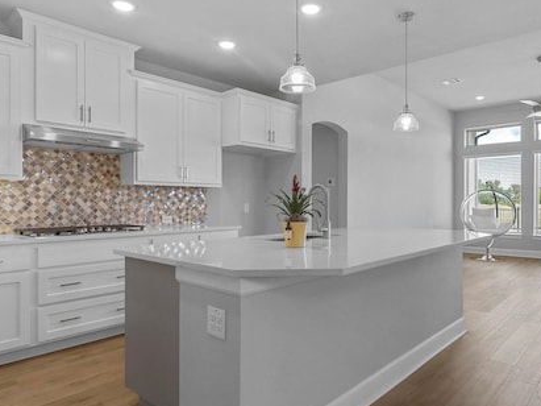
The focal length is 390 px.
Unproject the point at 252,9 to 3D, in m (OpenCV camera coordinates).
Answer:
(-0.13, -1.49, 3.09)

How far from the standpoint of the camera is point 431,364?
8.79ft

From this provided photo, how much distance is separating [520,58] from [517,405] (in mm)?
4940

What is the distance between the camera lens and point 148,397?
2.13m

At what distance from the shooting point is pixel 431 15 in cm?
306

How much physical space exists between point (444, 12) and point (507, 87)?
4637mm

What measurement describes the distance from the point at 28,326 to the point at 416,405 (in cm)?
277

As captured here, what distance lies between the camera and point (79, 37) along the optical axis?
3.44 m

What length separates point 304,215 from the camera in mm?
2469

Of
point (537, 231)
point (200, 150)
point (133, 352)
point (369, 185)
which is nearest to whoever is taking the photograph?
point (133, 352)

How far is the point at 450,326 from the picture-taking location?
3100 millimetres

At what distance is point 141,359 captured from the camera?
7.13 feet

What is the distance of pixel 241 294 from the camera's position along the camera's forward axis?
5.07 ft

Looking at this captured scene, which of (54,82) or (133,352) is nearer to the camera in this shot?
(133,352)

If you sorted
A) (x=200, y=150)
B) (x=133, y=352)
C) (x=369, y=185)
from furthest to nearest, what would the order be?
(x=369, y=185) > (x=200, y=150) > (x=133, y=352)

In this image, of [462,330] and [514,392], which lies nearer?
[514,392]

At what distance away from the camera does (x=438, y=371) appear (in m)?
2.57

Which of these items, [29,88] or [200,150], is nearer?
[29,88]

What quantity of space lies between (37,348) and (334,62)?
3690 mm

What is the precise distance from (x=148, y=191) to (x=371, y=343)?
2971mm

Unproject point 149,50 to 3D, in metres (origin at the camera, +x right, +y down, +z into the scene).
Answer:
(-1.17, -1.49, 4.01)

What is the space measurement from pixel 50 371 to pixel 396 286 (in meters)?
2.45

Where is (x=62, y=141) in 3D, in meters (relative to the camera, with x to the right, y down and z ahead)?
(-1.66, -0.49, 3.35)
